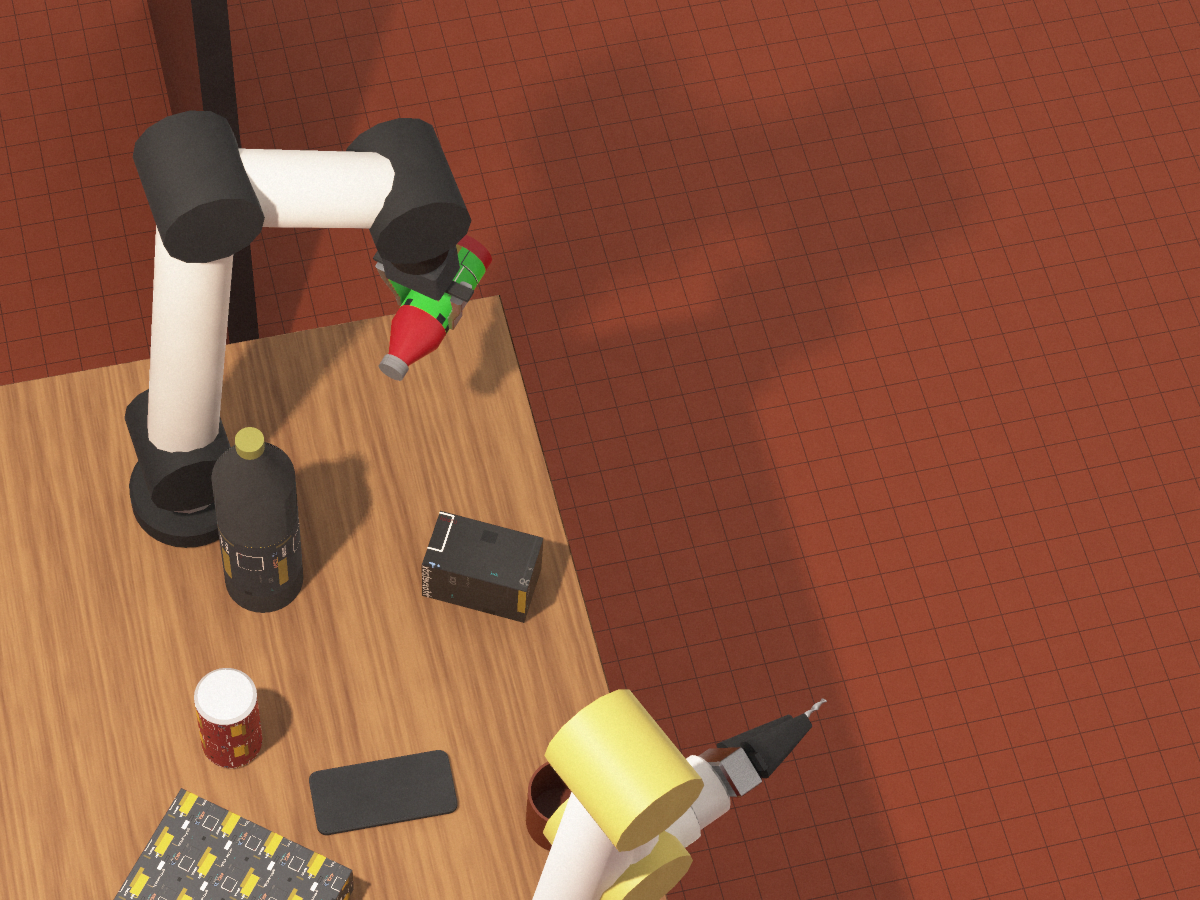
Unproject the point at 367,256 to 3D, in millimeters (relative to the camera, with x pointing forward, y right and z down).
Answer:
(4483, -366, -305)

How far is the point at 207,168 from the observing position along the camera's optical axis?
270.4 centimetres

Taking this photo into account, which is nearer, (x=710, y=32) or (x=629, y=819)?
(x=629, y=819)

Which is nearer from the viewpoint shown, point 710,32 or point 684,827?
point 684,827

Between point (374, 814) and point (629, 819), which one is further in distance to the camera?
point (374, 814)

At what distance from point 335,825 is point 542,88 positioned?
6.243 feet

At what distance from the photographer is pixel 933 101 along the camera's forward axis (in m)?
4.694

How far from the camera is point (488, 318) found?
339.7 centimetres

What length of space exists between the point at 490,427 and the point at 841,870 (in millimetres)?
1036

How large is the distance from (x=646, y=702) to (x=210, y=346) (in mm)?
1366

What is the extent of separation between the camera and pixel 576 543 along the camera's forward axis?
4.247 metres

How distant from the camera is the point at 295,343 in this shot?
3.365 meters

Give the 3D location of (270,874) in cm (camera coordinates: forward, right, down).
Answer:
(297.2, -34.4, 44.4)

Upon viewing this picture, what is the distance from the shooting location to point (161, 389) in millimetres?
2999

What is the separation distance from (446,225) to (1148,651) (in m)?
1.745

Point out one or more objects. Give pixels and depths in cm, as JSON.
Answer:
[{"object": "can", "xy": [228, 717], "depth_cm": 298.8}]

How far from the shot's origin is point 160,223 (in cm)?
271.4

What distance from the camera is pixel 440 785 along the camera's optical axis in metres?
3.085
